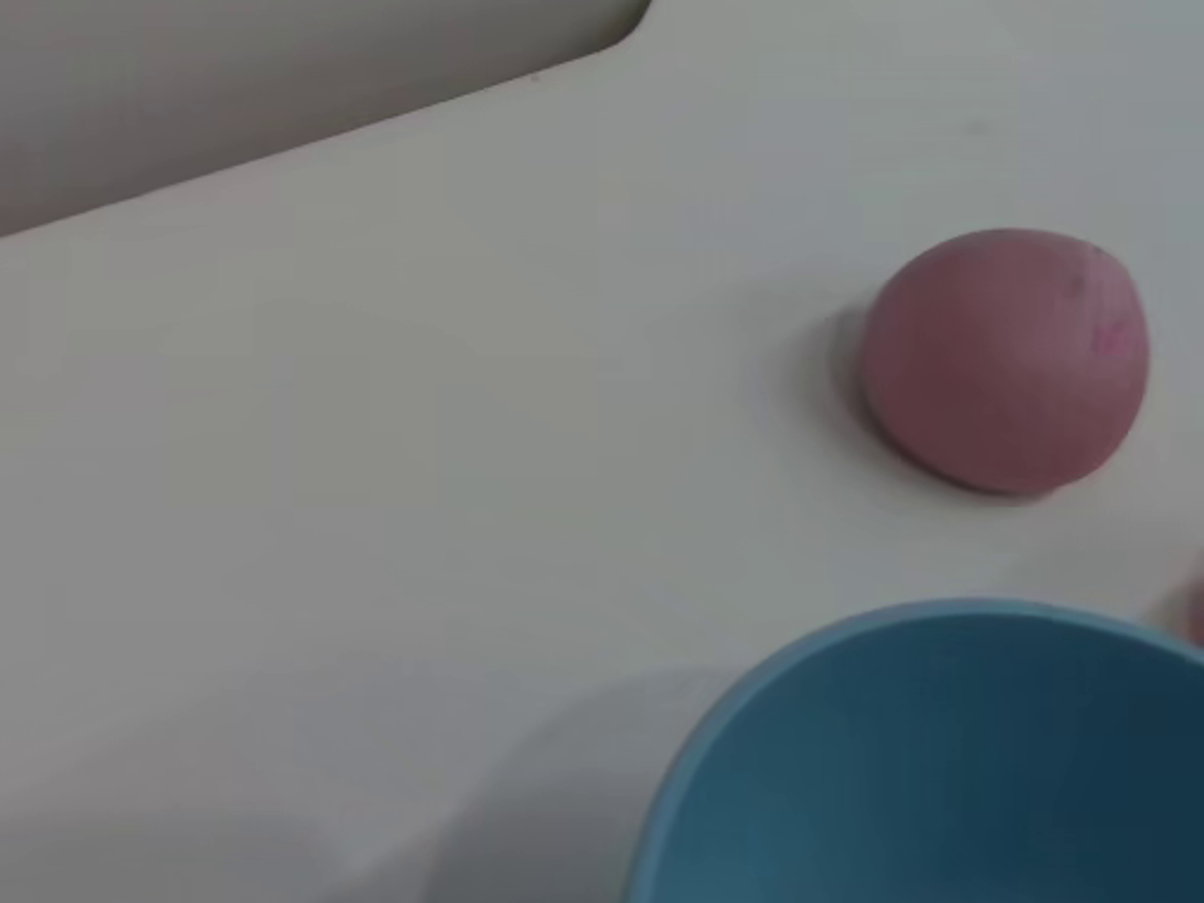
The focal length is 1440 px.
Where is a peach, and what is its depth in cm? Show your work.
Position in the image: (1003, 359)
Endpoints: (976, 491), (1028, 231)
Size in the image = sqrt((1028 - 976)**2 + (491 - 231)**2) = 265 px
True size ~ 6.2 cm
Depth = focal length * true size / size in the image = 1440 * 6.2 / 265 = 33.7 cm
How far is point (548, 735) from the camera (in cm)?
28.4
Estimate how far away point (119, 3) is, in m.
0.335
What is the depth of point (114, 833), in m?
0.255
